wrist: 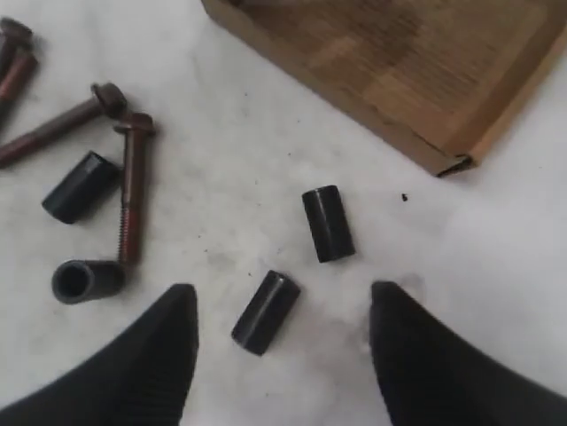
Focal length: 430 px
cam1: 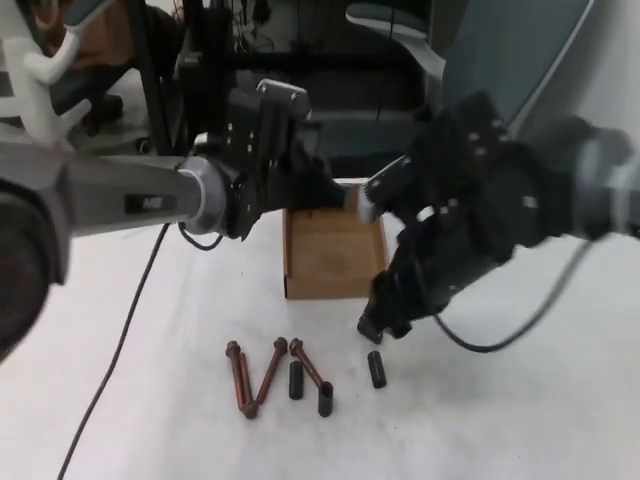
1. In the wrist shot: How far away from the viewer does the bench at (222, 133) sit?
22.7 cm
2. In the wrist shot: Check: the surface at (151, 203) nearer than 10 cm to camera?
no
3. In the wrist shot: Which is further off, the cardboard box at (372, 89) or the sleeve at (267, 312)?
the cardboard box
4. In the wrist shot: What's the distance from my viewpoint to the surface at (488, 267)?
21.4 cm
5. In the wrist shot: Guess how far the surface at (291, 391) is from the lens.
20.5 cm
